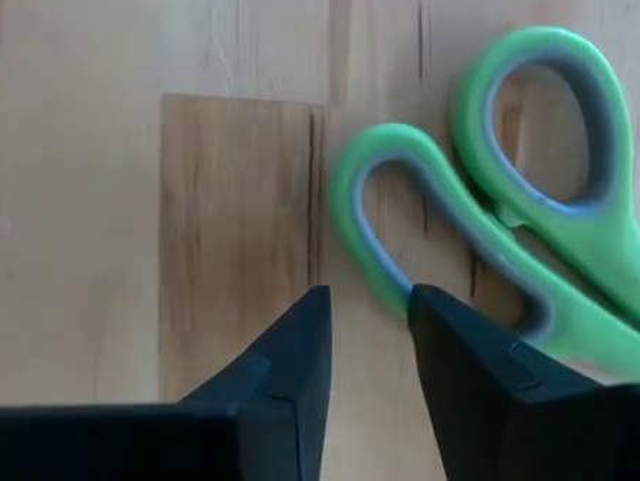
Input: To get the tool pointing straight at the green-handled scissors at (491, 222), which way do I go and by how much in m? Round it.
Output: 0.03 to the right, then 0.02 up
